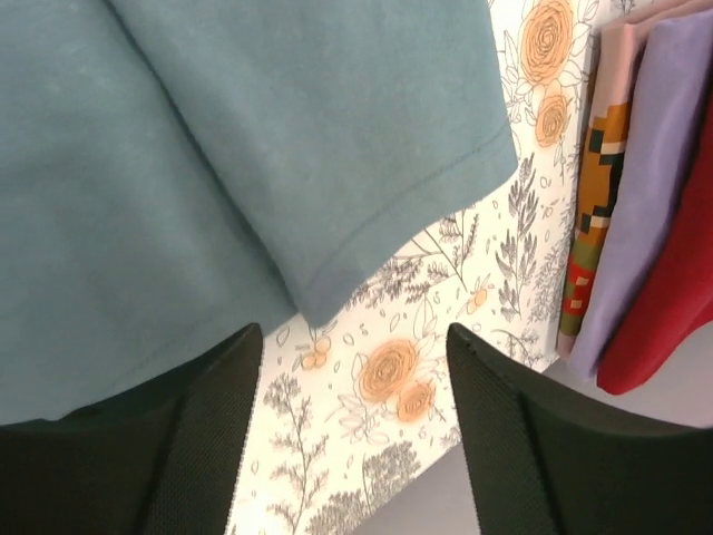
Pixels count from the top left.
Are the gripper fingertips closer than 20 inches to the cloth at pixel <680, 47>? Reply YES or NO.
YES

